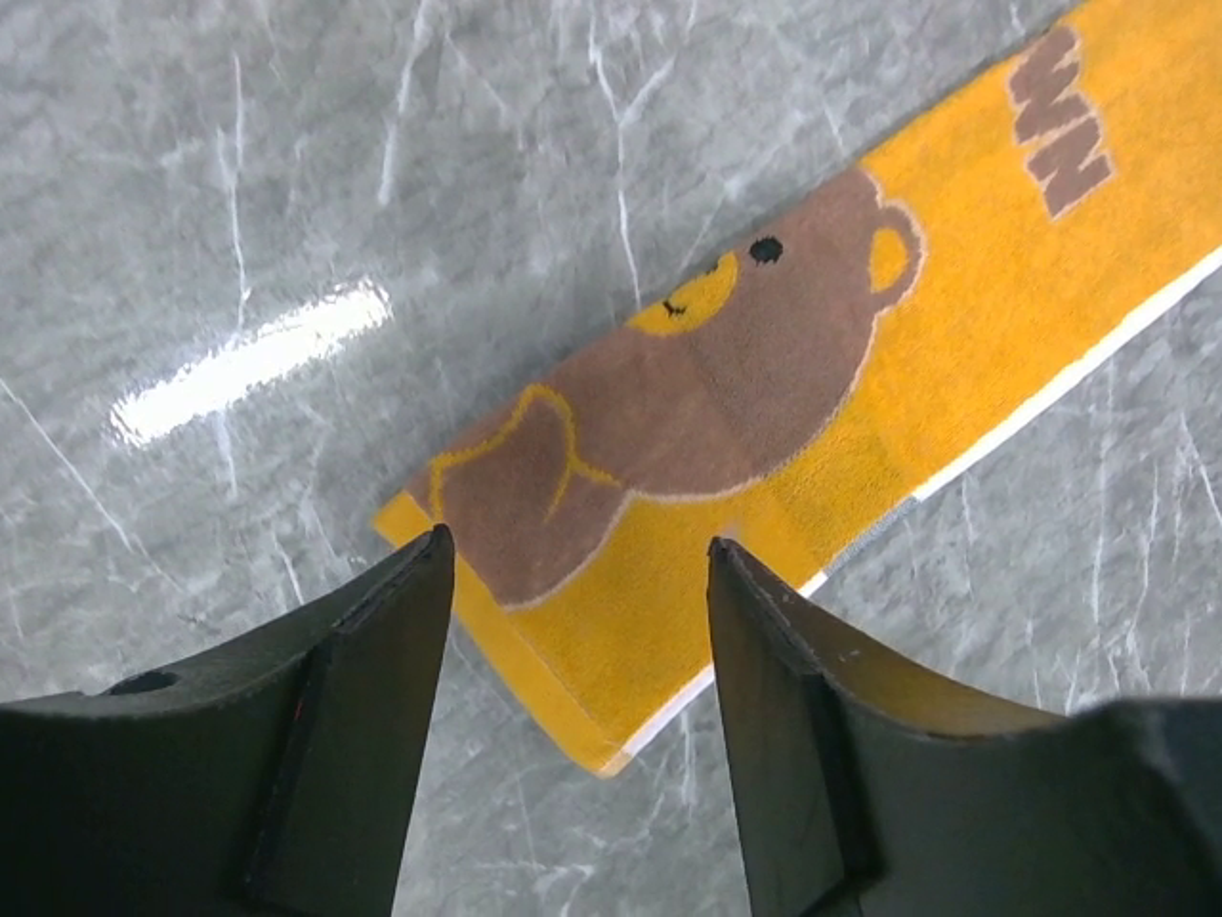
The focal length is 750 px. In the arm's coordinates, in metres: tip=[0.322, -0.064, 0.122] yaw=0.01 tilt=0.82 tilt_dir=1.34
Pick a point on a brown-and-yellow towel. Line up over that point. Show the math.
Brown-and-yellow towel: pixel (881, 335)
Where the gripper would land: (513, 487)
Error right in the image ≈ 0.138 m
Error up in the image ≈ 0.056 m
Image right, in the arm's axes = (cos(yaw), sin(yaw)) = (cos(0.01), sin(0.01)) = (1.000, 0.010)
Image up, in the arm's axes = (-sin(yaw), cos(yaw)) = (-0.010, 1.000)
Move = error right · image right + error up · image up = 0.138 · (1.000, 0.010) + 0.056 · (-0.010, 1.000) = (0.137, 0.057) m
New position = tip + move = (0.322, -0.064) + (0.137, 0.057) = (0.459, -0.007) m
Length of the move = √(0.137² + 0.057²) = 0.148 m
Already lined up (within 0.02 m)? 0.148 ≥ 0.02, so no
